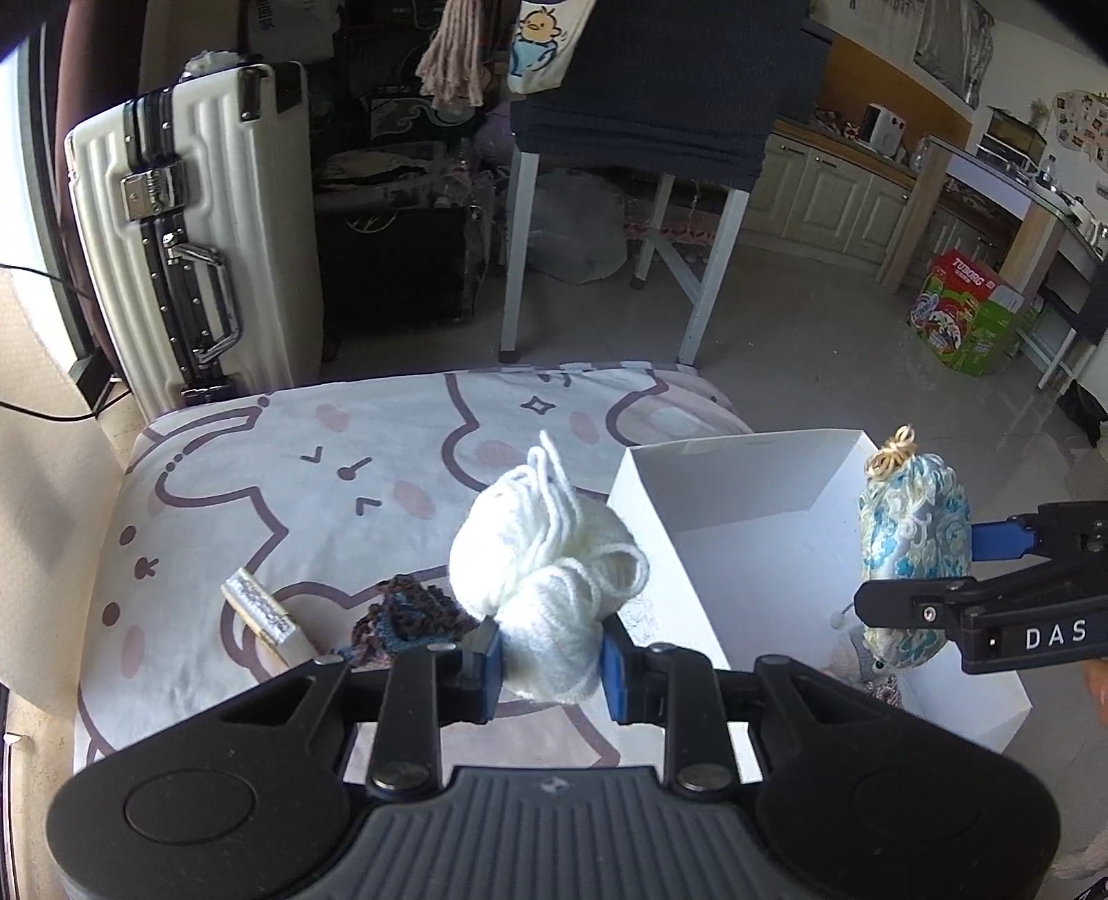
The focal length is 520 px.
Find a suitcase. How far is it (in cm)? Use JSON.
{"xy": [190, 183], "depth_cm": 33.0}
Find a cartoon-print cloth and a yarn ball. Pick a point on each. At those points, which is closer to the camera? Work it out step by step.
Cartoon-print cloth: at (329, 489), depth ≈ 44.2 cm
Yarn ball: at (544, 561), depth ≈ 13.2 cm
Comparison: 13.2 < 44.2
Answer: yarn ball
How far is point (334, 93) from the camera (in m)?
0.856
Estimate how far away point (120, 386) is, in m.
0.583
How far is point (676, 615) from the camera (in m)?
0.302
